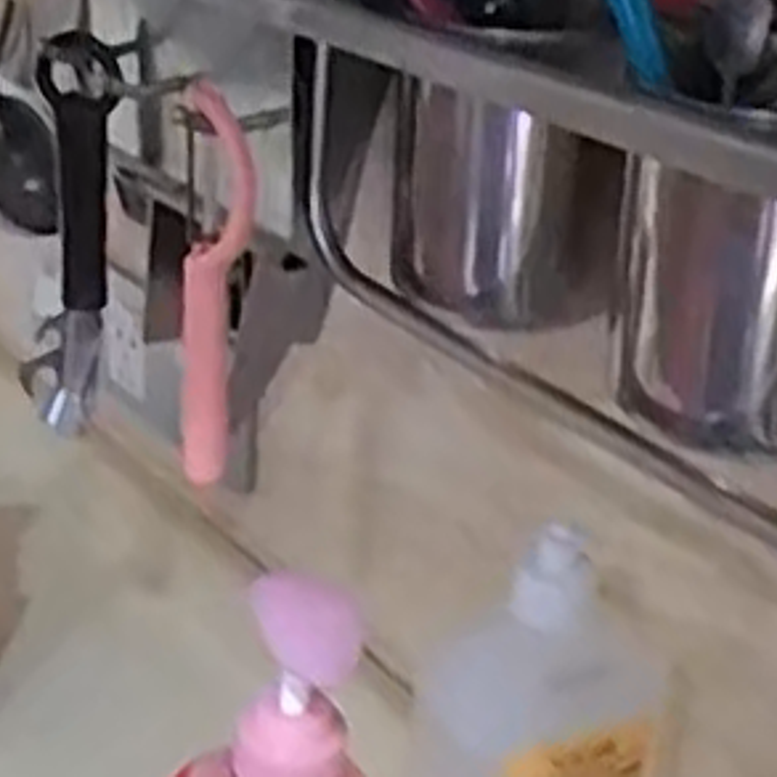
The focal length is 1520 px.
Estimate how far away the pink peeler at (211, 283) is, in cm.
56.2
